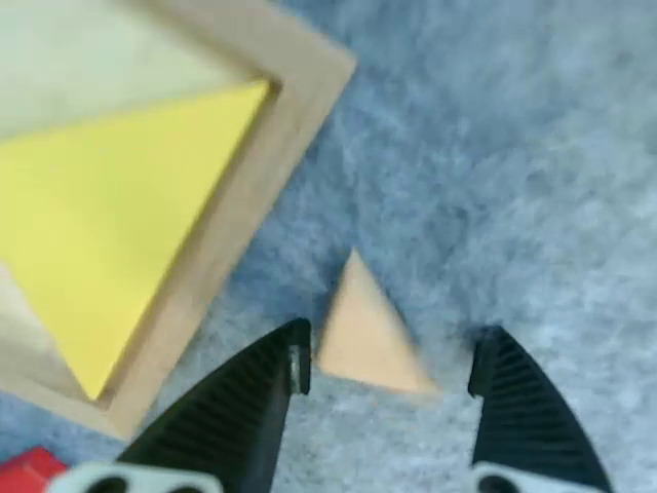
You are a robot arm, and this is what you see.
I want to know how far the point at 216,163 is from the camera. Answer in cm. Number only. 9.1
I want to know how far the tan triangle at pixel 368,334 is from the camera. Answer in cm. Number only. 10.6
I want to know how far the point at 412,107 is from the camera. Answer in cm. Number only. 9.5
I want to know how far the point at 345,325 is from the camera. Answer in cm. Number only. 10.6
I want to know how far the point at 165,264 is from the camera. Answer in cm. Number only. 10.3
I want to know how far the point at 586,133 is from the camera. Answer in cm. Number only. 9.5
